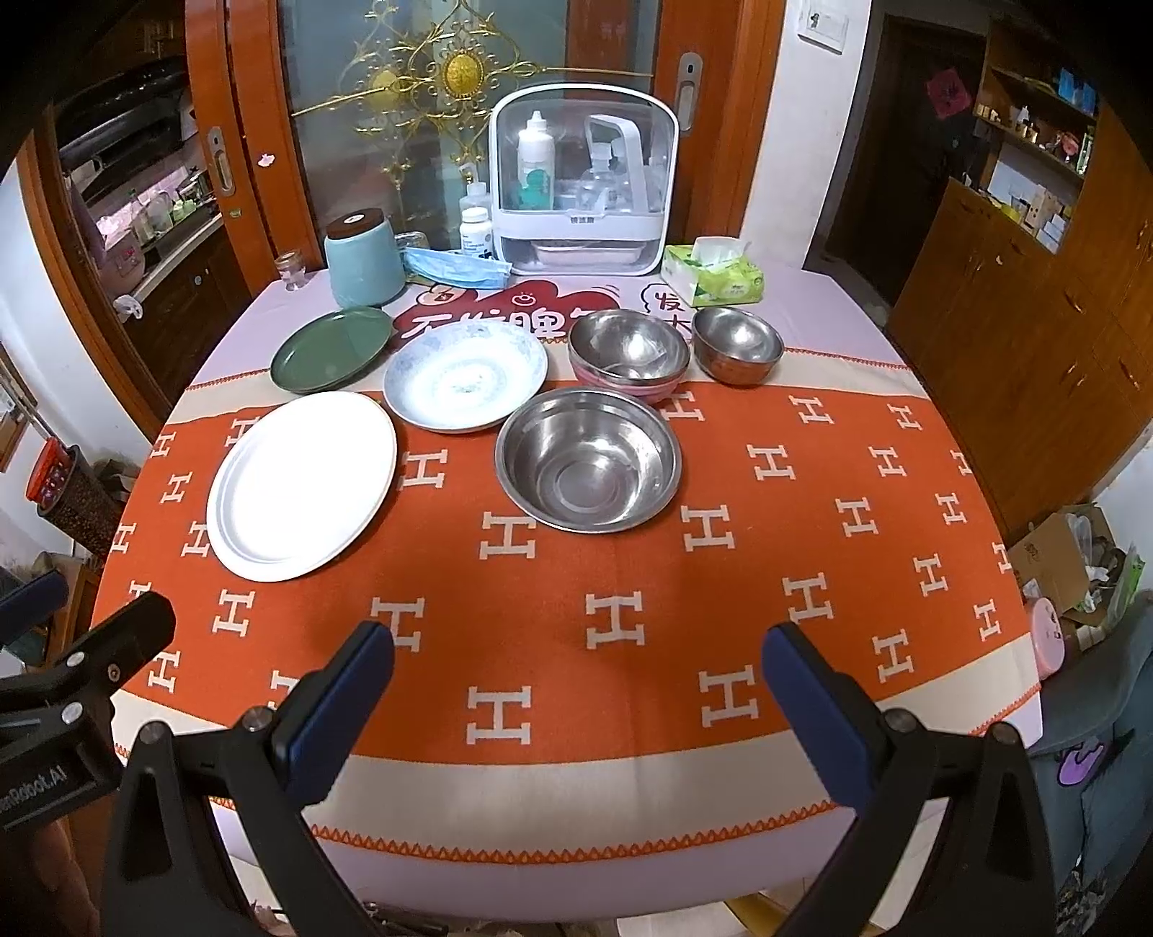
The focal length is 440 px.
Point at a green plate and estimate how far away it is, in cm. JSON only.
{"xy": [332, 350], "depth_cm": 49.8}
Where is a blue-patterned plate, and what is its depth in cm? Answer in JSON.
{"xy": [465, 375], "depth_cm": 46.8}
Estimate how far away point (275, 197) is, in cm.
51.4
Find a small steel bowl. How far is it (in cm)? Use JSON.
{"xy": [738, 344], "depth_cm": 48.0}
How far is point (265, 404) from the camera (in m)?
0.447
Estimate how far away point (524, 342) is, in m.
0.478
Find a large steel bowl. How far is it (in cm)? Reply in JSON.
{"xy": [588, 459], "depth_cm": 41.1}
